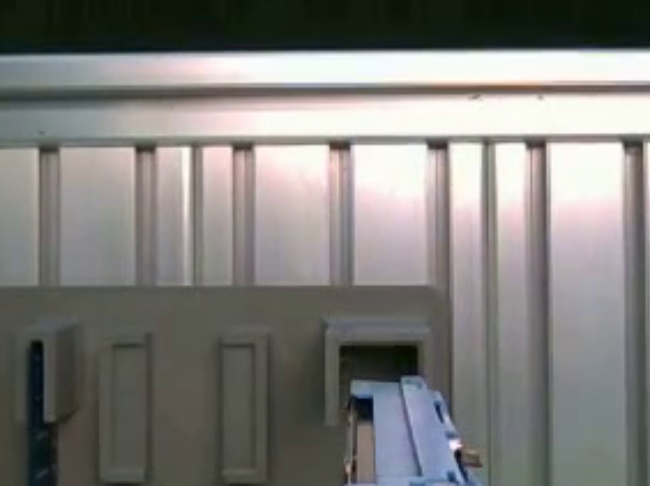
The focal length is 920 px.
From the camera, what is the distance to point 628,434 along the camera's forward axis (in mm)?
368

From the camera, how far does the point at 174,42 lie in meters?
1.190

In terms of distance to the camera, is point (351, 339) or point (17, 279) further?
point (17, 279)

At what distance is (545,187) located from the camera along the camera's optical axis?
1.211ft

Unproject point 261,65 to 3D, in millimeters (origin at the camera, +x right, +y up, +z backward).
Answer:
(-25, 72, -368)

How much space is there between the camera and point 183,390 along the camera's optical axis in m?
0.362

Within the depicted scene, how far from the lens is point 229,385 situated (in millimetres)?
357

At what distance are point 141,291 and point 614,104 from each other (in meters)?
0.204

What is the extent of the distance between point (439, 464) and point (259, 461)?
0.576ft

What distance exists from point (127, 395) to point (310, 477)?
7.8 cm

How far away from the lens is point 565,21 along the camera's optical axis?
1.173 metres

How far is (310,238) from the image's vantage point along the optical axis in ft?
1.216

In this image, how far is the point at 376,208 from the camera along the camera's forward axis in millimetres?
370

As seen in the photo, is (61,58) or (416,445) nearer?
(416,445)

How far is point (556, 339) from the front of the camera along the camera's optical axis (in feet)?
1.210

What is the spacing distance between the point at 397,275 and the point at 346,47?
2.812 ft

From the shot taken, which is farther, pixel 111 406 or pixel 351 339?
pixel 111 406

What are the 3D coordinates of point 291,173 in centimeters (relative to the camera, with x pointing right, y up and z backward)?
(-1.3, 2.8, -37.1)

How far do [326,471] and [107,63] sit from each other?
0.607ft

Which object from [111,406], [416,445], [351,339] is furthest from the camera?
[111,406]

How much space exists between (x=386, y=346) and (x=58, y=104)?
0.538 ft

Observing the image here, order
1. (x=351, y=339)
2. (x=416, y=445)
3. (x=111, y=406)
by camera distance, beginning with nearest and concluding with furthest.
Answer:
(x=416, y=445) < (x=351, y=339) < (x=111, y=406)

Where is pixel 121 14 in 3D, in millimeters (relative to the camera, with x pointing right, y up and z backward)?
(-265, 298, -1191)
